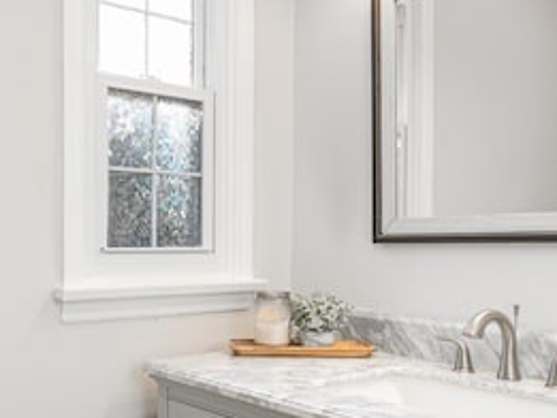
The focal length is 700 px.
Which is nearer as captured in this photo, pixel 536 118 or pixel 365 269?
pixel 536 118

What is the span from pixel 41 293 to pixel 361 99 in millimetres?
1030

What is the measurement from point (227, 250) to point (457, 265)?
64 cm

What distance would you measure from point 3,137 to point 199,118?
61cm

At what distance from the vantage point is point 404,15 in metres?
1.93

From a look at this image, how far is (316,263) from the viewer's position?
2121 mm

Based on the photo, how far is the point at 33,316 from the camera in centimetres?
160

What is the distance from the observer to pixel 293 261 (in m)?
2.19

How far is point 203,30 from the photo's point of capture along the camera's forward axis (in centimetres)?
206

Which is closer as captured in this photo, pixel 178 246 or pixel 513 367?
pixel 513 367

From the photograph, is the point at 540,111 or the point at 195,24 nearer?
the point at 540,111

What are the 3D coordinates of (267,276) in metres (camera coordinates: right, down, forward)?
(-0.04, 0.21, 2.13)

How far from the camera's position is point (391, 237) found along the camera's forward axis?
6.28 ft

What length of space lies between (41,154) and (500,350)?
1.17 meters

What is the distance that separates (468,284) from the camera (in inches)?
69.5

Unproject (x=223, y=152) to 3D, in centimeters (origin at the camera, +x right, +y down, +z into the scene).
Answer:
(-17, -16, 203)

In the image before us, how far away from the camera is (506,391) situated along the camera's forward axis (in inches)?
60.0

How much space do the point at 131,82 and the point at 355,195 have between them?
27.6 inches

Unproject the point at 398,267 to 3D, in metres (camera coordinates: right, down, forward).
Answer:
(0.31, 0.16, 1.92)

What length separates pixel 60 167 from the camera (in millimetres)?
1649

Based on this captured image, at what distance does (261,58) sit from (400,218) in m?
0.65
